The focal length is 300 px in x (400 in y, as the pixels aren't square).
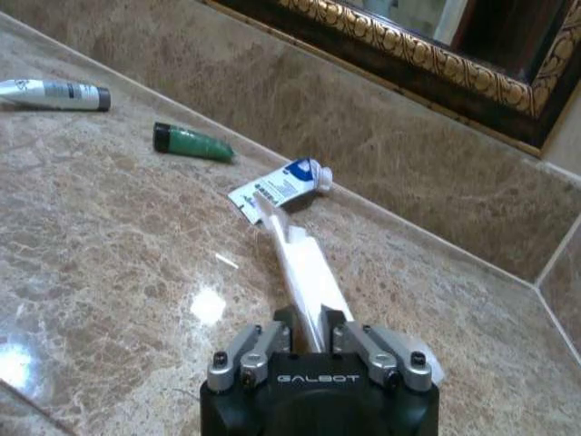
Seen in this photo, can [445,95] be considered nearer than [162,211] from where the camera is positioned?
No

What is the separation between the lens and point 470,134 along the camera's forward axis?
1.244 ft

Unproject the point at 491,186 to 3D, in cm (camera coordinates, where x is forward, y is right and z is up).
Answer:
(38.5, 26.2, 3.6)

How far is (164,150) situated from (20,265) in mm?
191

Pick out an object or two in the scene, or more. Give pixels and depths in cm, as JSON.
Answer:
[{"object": "white-and-blue tube", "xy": [283, 184], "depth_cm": 35.6}, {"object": "white tube", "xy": [54, 94], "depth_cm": 34.7}, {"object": "long white flat carton", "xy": [303, 259], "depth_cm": 24.8}]

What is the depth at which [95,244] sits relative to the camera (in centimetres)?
22.7

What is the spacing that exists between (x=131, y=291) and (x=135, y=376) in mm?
55

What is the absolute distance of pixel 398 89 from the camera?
1.290 feet

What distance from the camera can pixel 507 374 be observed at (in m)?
0.262

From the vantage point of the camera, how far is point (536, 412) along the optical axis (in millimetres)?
241

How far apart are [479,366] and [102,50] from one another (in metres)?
0.634

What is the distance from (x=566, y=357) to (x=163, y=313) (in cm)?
39.3

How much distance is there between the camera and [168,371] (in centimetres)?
17.5

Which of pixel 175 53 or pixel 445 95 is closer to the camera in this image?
pixel 445 95

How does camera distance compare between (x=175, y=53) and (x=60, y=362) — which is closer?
(x=60, y=362)

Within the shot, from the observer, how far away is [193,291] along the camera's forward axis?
22.5 cm

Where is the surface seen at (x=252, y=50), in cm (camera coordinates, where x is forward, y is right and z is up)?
(43.3, -5.8, 19.1)

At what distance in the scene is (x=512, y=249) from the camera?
394 millimetres
